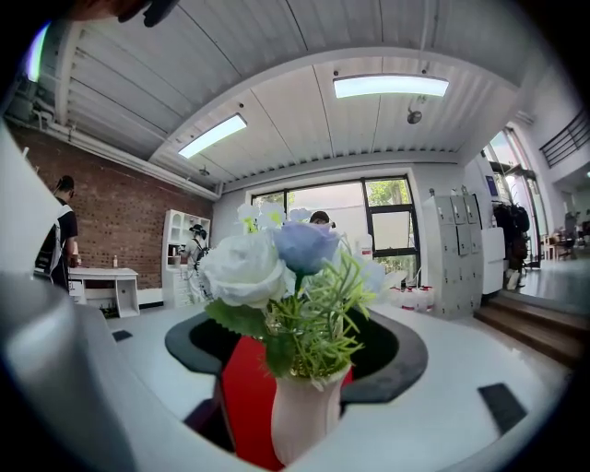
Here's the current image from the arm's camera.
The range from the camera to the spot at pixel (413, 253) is 2.1 m.
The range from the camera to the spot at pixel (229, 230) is 3.3 m.
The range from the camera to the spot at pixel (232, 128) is 1.4 m.
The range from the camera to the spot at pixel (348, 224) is 2.7 m.
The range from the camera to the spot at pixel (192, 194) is 3.0 m.
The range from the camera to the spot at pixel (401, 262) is 2.3 m.
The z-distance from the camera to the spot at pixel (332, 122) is 1.7 m.
